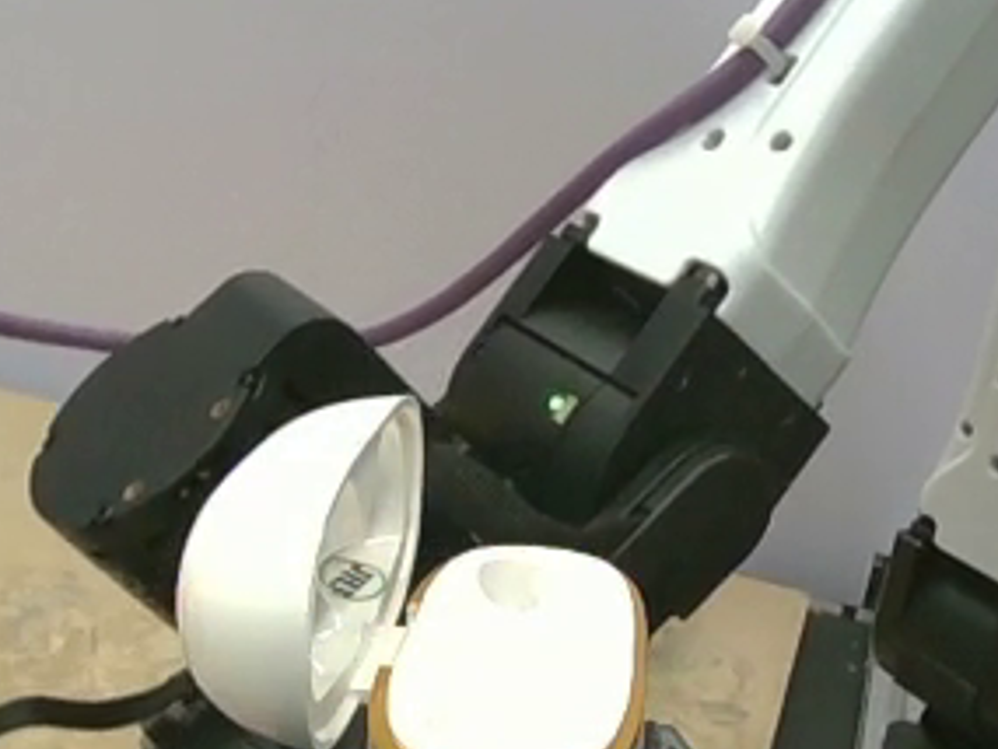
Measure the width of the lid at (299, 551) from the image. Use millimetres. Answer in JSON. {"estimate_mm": 21}
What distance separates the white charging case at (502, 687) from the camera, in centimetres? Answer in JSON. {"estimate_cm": 11.6}
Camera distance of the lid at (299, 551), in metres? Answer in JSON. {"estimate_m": 0.115}
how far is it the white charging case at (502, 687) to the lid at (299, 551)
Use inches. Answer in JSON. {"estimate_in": 0.8}
